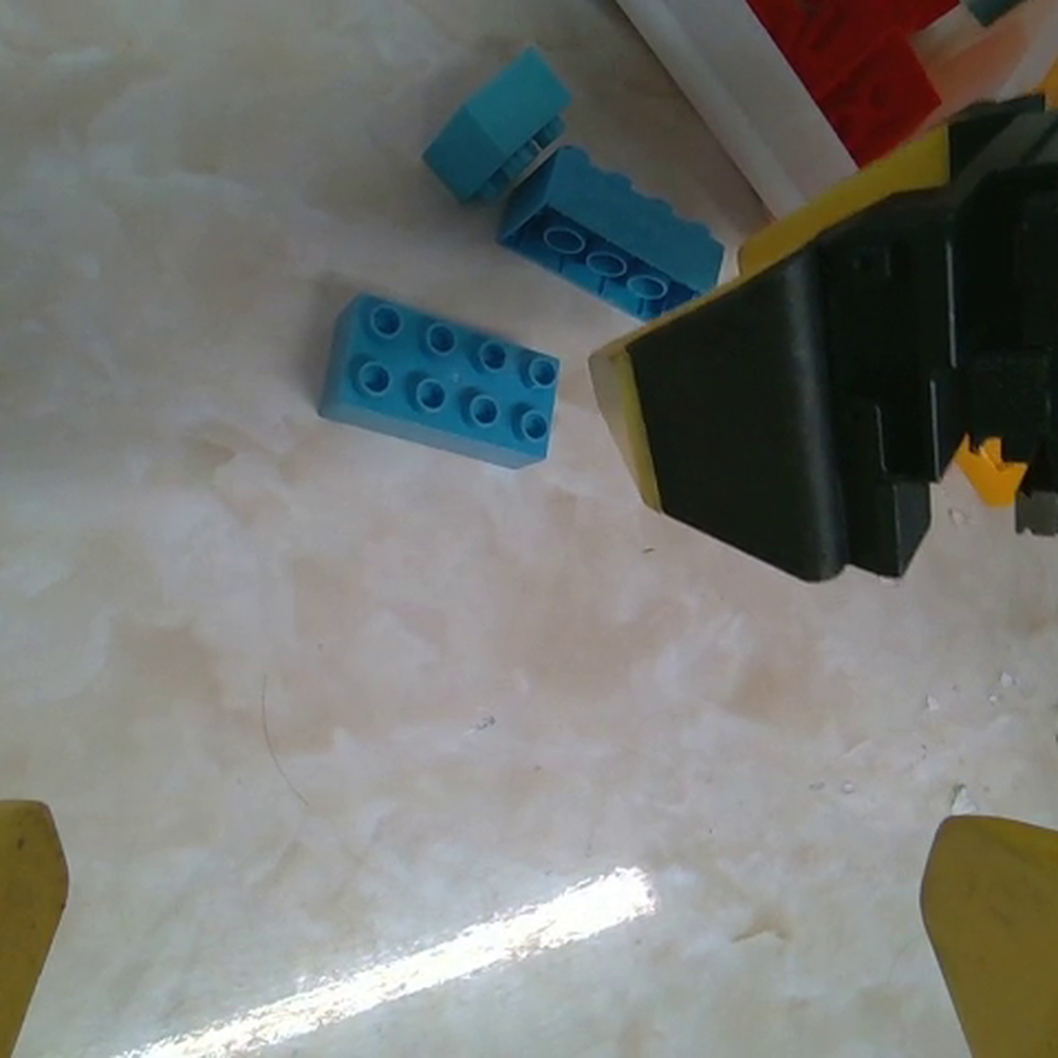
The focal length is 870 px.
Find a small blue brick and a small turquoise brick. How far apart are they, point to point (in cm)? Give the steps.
Small blue brick: at (441, 384), depth ≈ 23.7 cm
Small turquoise brick: at (510, 122), depth ≈ 24.3 cm
Gap across the image ≈ 7.7 cm
Depth gap = 24.3 − 23.7 = 0.6 cm
Distance = √(gap across the image² + depth gap²) = √(7.7² + 0.6²) = 7.7 cm
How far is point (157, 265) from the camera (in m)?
0.229
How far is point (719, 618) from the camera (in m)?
0.301
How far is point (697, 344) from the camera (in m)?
0.151
